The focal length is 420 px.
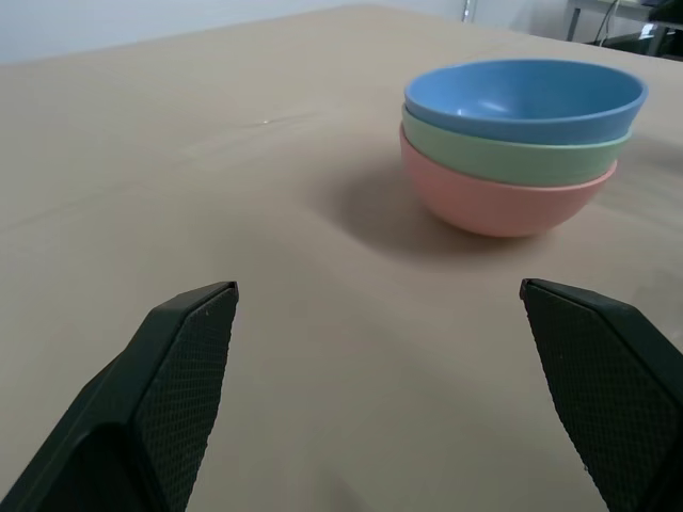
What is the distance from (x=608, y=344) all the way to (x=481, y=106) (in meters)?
0.259

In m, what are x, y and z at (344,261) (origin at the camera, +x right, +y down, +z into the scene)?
(0.002, 0.002, 0.246)

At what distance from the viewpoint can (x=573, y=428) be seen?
7.9 centimetres

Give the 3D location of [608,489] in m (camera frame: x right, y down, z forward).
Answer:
(0.045, 0.039, 0.069)

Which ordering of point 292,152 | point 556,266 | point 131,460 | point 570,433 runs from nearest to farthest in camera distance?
point 131,460, point 570,433, point 556,266, point 292,152

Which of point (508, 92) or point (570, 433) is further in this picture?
point (508, 92)

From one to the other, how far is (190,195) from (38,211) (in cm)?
9.8

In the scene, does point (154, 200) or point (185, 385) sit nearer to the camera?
point (185, 385)

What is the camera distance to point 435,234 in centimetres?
26.8

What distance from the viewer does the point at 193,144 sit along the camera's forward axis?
13.96 inches

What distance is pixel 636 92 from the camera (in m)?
0.229

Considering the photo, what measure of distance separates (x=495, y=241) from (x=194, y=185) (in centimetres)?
21.2

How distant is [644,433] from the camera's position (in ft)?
0.205

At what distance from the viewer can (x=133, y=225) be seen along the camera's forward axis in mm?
268

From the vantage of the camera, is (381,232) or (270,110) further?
(270,110)

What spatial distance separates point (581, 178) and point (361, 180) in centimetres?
15.1

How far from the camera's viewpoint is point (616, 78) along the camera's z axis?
0.811 feet

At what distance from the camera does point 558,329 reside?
0.282 ft

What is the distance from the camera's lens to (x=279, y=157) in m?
0.343

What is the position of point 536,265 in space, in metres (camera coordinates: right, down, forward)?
(0.115, 0.004, 0.248)

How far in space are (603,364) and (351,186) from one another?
25.2 cm

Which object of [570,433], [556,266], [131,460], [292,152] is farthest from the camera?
[292,152]

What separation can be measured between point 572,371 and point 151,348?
77 millimetres
